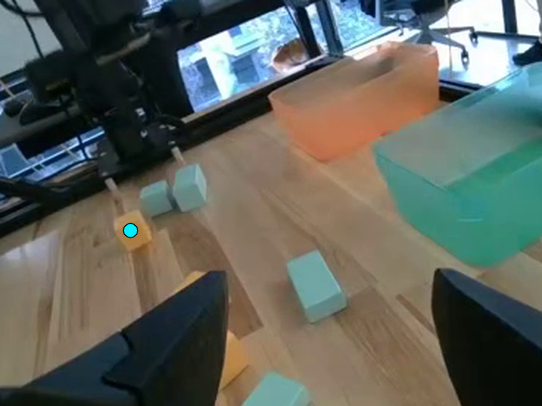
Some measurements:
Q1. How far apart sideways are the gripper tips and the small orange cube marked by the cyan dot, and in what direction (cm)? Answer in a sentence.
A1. The TCP must translate sideways to align with the small orange cube marked by the cyan dot, by 18.4cm to the left.

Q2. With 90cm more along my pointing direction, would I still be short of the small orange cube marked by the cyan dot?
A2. No.

